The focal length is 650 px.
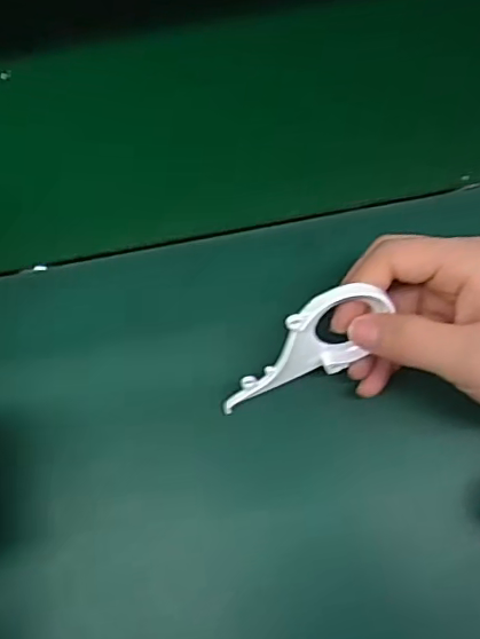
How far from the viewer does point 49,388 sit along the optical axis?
339mm

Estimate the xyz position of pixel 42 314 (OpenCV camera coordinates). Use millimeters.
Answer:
(-104, -2, 344)

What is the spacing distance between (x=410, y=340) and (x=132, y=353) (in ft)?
0.485

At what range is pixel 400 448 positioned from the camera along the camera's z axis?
0.342m

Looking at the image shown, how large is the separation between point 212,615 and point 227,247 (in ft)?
0.680

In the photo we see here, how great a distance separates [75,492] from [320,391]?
0.456ft

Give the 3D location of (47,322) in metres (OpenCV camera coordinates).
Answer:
(-0.101, 0.002, 0.343)

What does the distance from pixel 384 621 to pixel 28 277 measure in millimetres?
279

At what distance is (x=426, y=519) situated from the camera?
0.349 metres

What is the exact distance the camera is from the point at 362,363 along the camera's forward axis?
30.5 cm

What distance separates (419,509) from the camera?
350 mm

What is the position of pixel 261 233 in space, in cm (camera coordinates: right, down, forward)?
(1.1, -4.5, 34.2)

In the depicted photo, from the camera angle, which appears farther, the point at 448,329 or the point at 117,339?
the point at 117,339

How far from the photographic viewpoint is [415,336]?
0.271 meters

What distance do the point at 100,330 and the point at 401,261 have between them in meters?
0.160

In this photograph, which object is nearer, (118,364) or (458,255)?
(458,255)

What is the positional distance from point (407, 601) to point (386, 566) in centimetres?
2.2

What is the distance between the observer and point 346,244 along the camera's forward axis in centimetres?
34.0

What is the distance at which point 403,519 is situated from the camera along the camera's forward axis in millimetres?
355

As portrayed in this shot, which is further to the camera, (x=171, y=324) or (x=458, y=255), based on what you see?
(x=171, y=324)

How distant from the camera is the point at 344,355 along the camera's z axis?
304mm
